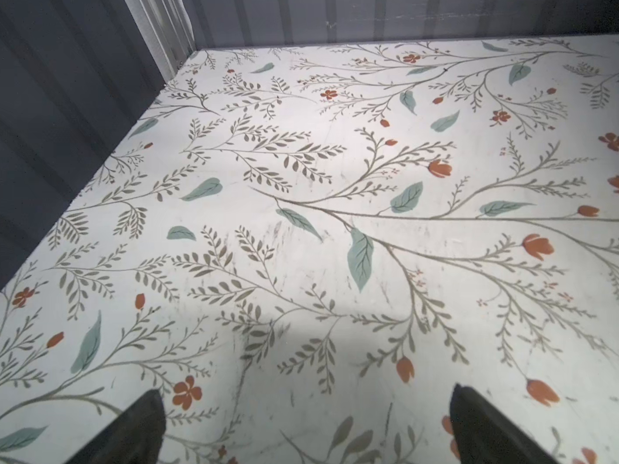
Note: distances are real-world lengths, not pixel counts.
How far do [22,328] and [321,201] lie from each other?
0.201m

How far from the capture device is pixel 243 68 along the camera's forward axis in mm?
328

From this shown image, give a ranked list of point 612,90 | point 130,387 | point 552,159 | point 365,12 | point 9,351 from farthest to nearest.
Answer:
point 365,12
point 612,90
point 552,159
point 9,351
point 130,387

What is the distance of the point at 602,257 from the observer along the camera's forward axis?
155mm

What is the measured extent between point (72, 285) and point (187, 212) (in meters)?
0.084

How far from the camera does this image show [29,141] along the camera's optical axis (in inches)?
10.10

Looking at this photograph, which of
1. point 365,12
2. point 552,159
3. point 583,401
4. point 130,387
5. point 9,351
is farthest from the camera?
point 365,12

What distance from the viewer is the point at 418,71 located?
0.912ft

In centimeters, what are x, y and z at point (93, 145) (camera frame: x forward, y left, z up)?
(31.6, 23.2, 8.7)

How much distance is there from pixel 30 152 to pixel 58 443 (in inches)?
9.26

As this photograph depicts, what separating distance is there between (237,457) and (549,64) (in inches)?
14.06

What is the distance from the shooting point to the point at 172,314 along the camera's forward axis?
171 mm

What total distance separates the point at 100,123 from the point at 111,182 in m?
0.124

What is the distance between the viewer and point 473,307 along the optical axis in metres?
0.150

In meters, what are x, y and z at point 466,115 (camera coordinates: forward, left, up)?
(0.235, -0.124, 0.086)

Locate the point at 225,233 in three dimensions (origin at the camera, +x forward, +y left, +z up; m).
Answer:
(0.200, 0.057, -0.001)

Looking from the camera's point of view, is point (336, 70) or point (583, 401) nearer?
point (583, 401)

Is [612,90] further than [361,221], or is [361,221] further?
[612,90]

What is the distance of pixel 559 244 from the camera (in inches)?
6.41

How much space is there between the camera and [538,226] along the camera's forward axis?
0.561 ft

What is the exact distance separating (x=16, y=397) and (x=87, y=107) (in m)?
0.264

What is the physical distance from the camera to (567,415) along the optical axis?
0.394 ft

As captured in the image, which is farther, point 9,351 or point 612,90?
point 612,90
